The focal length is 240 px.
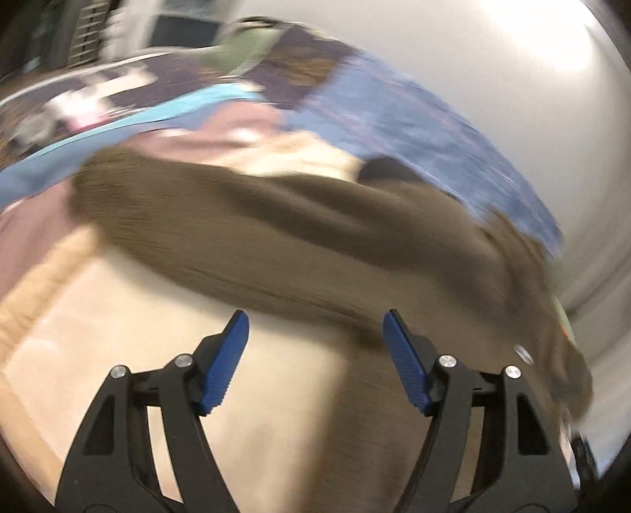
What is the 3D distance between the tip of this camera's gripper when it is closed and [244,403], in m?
0.08

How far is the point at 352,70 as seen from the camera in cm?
86.5

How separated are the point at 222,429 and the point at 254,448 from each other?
0.02 m

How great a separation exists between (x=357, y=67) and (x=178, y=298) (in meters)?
1.16

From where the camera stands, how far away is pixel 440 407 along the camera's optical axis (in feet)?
0.17

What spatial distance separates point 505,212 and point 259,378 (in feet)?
4.29

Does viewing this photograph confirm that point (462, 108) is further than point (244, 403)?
Yes

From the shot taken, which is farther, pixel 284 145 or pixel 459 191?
pixel 459 191

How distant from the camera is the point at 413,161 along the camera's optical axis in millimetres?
926

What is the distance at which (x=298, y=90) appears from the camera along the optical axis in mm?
887

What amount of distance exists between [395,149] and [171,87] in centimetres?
85.2

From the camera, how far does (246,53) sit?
0.88 metres

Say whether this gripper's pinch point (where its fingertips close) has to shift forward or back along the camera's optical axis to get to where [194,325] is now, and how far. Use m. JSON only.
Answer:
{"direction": "forward", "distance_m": 0.028}

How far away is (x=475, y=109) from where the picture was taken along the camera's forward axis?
886 millimetres

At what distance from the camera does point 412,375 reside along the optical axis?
75 millimetres

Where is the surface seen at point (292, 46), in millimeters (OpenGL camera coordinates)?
(-104, 988, -857)

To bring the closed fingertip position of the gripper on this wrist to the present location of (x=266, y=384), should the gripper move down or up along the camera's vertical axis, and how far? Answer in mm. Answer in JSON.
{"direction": "down", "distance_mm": 58}

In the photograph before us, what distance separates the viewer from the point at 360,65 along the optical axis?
0.86 m

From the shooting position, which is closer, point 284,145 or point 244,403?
point 244,403

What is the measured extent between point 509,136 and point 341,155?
42.50 inches

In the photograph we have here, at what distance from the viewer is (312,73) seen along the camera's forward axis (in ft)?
2.88

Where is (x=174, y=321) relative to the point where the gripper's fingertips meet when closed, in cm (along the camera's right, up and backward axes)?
(-10.1, -1.6, -2.2)

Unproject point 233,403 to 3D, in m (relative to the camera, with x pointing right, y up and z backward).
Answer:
(-0.053, -0.099, -0.132)

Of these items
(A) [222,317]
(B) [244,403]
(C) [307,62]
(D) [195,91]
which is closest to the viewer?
(B) [244,403]

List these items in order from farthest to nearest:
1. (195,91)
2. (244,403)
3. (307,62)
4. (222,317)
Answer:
1. (307,62)
2. (195,91)
3. (222,317)
4. (244,403)

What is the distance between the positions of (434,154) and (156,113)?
1027 mm

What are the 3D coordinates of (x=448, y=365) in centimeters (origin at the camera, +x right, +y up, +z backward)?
(4.6, -3.9, -6.8)
